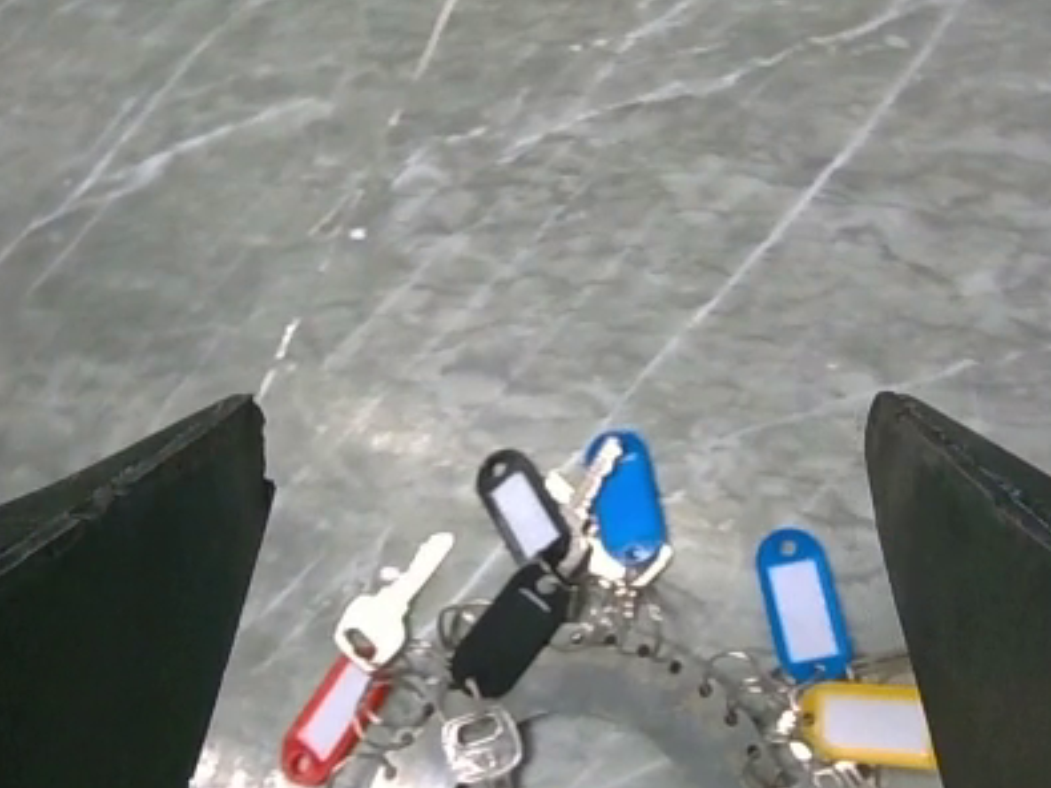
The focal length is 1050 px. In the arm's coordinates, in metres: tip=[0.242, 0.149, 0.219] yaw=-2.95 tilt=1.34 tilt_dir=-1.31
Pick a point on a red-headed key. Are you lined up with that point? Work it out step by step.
Red-headed key: pixel (323, 736)
Going straight down, the gripper lands at: (772, 627)
Offset right in the picture ≈ -0.154 m
Offset up in the picture ≈ -0.031 m
Picture right, in the arm's axes = (cos(yaw), sin(yaw)) = (cos(-2.95), sin(-2.95)) = (-0.982, -0.190)
Picture up, in the arm's axes = (-sin(yaw), cos(yaw)) = (0.190, -0.982)
Move = offset right × picture right + offset up × picture up = -0.154 × (-0.982, -0.190) + (-0.031) × (0.190, -0.982) = (0.145, 0.060) m
New position = tip + move = (0.242, 0.149) + (0.145, 0.060) = (0.387, 0.209) m
Length of the move = √(0.145² + 0.060²) = 0.157 m
Lined up (within 0.02 m)? 0.157 ≥ 0.02, so no
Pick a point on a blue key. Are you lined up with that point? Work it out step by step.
Blue key: pixel (802, 600)
Going straight down, the gripper lands at: (772, 627)
Offset right in the picture ≈ 0.010 m
Offset up in the picture ≈ 0.007 m
Picture right, in the arm's axes = (cos(yaw), sin(yaw)) = (cos(-2.95), sin(-2.95)) = (-0.982, -0.190)
Picture up, in the arm's axes = (-sin(yaw), cos(yaw)) = (0.190, -0.982)
Move = offset right × picture right + offset up × picture up = 0.010 × (-0.982, -0.190) + 0.007 × (0.190, -0.982) = (-0.008, -0.009) m
New position = tip + move = (0.242, 0.149) + (-0.008, -0.009) = (0.234, 0.140) m
Length of the move = √((-0.008)² + (-0.009)²) = 0.012 m
Lined up (within 0.02 m)? 0.012 < 0.02, so yes
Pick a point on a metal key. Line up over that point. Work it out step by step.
Metal key: pixel (371, 634)
Going straight down, the gripper lands at: (772, 627)
Offset right in the picture ≈ -0.139 m
Offset up in the picture ≈ 0.002 m
Picture right, in the arm's axes = (cos(yaw), sin(yaw)) = (cos(-2.95), sin(-2.95)) = (-0.982, -0.190)
Picture up, in the arm's axes = (-sin(yaw), cos(yaw)) = (0.190, -0.982)
Move = offset right × picture right + offset up × picture up = -0.139 × (-0.982, -0.190) + 0.002 × (0.190, -0.982) = (0.137, 0.024) m
New position = tip + move = (0.242, 0.149) + (0.137, 0.024) = (0.379, 0.173) m
Length of the move = √(0.137² + 0.024²) = 0.139 m
Lined up before moving (within 0.02 m)? 0.139 ≥ 0.02, so no
